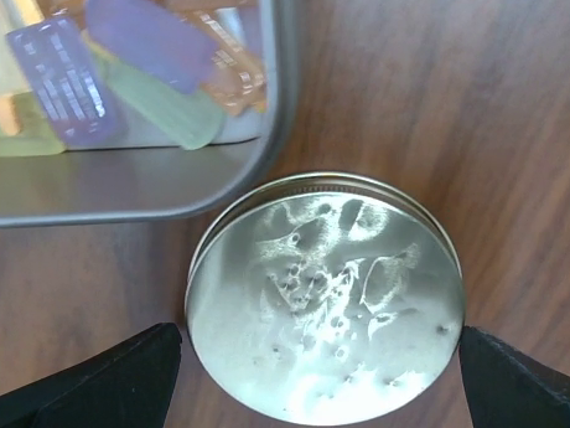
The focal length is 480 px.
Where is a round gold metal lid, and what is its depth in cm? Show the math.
Location: (324, 298)
Edge pixels: (185, 298), (464, 298)
Apparent size = 464 - 185 = 279 px
True size ≈ 7.6 cm
Distance from the camera = focal length × true size / apparent size = 480 × 7.6 / 279 = 13.1 cm
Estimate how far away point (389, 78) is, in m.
0.122
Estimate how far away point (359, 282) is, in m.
0.127
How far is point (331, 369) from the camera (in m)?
0.138
